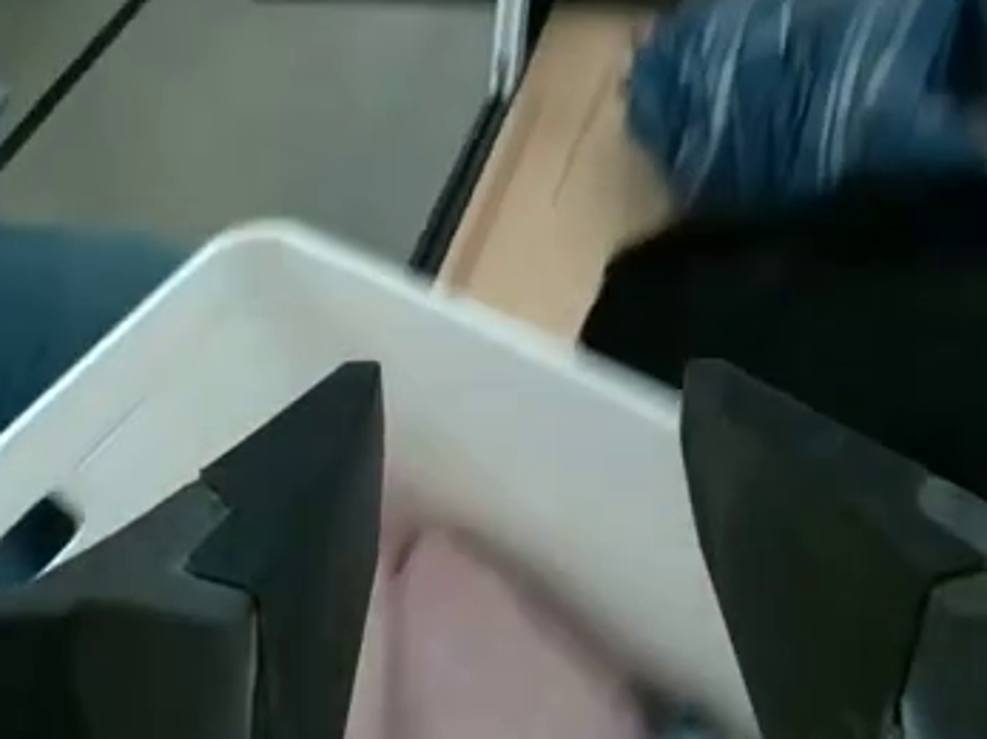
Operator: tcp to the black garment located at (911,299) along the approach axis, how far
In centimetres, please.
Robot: About 27.5 centimetres
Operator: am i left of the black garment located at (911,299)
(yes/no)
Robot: Yes
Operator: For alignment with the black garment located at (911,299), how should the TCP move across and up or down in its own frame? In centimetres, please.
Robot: 19.7 centimetres to the right; 10.7 centimetres down
